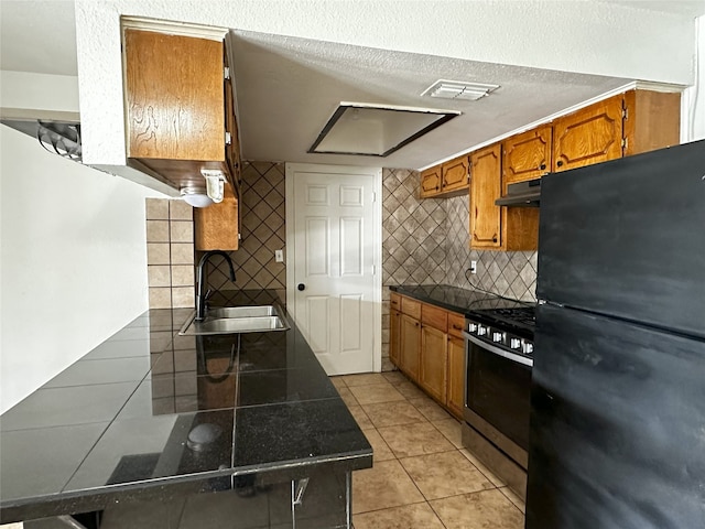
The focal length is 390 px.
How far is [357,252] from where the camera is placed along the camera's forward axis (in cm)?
391

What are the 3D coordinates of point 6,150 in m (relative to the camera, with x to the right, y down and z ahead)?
(-2.04, -0.67, 2.28)

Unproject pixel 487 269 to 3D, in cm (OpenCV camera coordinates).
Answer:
(118, 4, 336)

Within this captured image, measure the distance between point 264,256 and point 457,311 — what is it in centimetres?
188

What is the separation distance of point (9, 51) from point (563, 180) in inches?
97.0

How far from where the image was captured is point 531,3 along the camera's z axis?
4.99 feet

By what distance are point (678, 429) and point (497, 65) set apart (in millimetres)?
1388

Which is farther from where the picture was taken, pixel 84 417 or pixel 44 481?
pixel 84 417

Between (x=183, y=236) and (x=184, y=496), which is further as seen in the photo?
(x=183, y=236)

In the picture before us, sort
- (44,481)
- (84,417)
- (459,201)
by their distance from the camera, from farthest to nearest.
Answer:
1. (459,201)
2. (84,417)
3. (44,481)

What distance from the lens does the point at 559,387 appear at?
4.75ft

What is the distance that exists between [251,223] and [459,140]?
1961 mm

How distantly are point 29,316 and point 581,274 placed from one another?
9.71 feet

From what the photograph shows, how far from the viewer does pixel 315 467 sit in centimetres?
81

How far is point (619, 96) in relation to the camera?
181cm

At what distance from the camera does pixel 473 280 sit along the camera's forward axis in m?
3.58

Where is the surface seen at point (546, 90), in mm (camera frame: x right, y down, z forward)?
(930, -830, 1847)

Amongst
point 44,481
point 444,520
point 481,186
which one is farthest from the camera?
point 481,186

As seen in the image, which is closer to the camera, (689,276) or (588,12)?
(689,276)

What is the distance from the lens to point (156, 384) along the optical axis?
1.22m

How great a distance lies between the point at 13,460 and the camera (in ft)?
2.61

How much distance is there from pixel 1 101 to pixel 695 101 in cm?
337

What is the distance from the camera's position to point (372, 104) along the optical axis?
2055 millimetres
